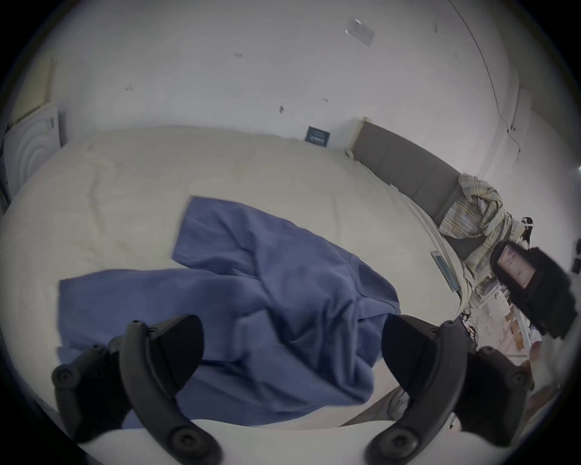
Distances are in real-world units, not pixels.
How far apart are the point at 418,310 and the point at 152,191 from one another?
63.7 cm

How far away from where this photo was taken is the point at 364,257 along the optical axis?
356mm

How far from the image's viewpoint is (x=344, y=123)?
1.06 m

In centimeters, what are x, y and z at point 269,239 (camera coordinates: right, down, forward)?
(-3.5, 1.1, 28.3)

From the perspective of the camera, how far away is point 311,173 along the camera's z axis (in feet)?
1.99

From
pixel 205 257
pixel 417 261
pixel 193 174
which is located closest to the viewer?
pixel 205 257

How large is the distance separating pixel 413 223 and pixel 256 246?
630 millimetres

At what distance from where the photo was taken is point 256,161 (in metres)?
0.54

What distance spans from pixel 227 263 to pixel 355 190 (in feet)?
1.81

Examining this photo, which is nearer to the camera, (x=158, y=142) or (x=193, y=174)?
(x=193, y=174)

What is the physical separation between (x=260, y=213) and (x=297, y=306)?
201 millimetres

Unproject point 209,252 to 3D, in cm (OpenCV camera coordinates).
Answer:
(-12.4, 2.9, 24.4)

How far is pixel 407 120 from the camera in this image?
109.9cm

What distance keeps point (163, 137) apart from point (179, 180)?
17.08 inches

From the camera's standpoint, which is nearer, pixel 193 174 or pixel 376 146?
pixel 193 174

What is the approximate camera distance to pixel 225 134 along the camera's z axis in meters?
0.72

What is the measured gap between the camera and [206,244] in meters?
0.25

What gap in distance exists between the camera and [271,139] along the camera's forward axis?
85.5cm

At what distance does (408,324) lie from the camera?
0.06m

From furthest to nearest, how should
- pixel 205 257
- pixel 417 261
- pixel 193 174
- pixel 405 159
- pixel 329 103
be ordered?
pixel 329 103
pixel 405 159
pixel 417 261
pixel 193 174
pixel 205 257

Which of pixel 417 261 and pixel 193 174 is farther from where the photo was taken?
pixel 417 261

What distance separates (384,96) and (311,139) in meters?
0.72

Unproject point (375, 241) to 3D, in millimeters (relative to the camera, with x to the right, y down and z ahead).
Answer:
(220, 22, 414)
